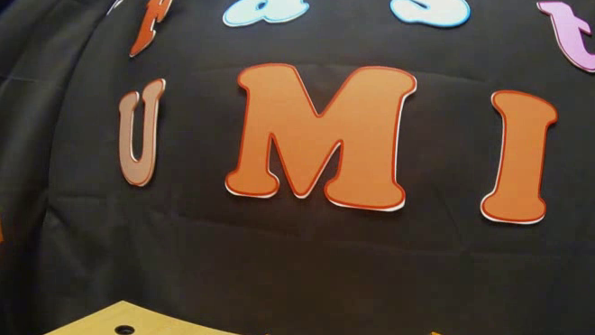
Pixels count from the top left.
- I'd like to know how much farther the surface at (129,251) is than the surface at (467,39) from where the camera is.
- 0.166 meters
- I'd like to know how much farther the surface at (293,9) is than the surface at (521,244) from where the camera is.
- 0.147 meters
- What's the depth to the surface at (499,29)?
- 0.468 meters
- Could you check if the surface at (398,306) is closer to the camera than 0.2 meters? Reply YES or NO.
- NO
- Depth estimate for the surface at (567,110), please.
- 0.419 meters
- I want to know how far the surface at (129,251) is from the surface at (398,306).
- 0.683 meters
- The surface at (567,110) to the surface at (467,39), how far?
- 0.286 meters
